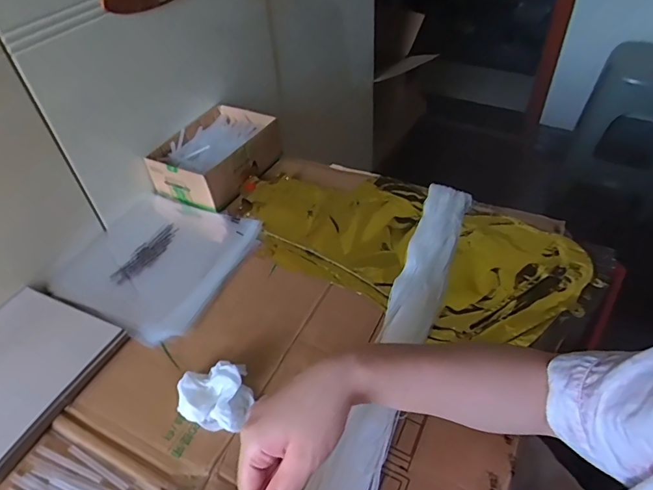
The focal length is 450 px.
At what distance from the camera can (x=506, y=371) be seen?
1.233ft

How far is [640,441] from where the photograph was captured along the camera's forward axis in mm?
302

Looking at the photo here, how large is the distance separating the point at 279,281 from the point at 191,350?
0.448 ft

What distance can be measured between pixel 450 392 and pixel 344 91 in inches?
64.64

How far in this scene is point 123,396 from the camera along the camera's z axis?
48.3cm

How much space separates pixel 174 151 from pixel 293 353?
40.7 centimetres

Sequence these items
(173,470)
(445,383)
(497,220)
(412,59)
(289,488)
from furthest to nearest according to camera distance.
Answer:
(412,59) > (497,220) > (173,470) > (445,383) > (289,488)

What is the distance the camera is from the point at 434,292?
543 mm

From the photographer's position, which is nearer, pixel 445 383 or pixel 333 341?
pixel 445 383

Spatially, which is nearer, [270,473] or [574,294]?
[270,473]

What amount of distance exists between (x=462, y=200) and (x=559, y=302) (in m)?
0.21

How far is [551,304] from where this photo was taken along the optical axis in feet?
1.78

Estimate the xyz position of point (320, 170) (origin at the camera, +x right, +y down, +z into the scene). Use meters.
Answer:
(-0.009, -0.126, 0.768)

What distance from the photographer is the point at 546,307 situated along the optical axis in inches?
21.27

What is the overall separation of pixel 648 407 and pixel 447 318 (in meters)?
0.25

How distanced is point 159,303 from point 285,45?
4.641 feet

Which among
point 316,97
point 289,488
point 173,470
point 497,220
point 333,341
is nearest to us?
point 289,488

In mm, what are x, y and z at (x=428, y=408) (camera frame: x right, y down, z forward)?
(83, 133, 369)

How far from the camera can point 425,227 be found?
60.9 cm

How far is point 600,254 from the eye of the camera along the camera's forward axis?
96.9cm

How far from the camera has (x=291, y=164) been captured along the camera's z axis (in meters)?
0.79

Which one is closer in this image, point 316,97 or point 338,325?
point 338,325

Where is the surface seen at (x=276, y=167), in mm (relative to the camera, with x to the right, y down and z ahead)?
(-88, -135, 797)
